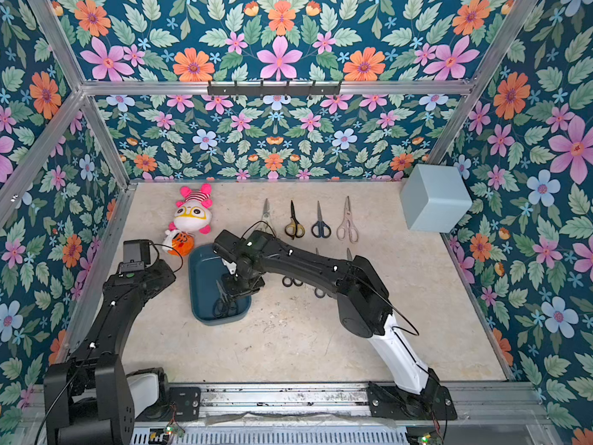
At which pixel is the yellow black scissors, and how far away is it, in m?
(295, 229), 1.074 m
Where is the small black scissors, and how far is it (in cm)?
(321, 228), 108.1 cm
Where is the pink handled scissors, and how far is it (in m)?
(348, 229), 1.086 m
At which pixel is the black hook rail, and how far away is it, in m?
(236, 90), 0.942 m
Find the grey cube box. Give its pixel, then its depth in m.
(435, 198), 0.969 m
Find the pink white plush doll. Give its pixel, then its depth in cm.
(192, 215), 103.1 cm
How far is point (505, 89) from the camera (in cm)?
85.7
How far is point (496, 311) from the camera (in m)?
0.902
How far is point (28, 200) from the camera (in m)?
0.784
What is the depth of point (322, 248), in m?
1.061
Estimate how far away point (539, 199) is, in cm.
76.4
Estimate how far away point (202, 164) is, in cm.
121.8
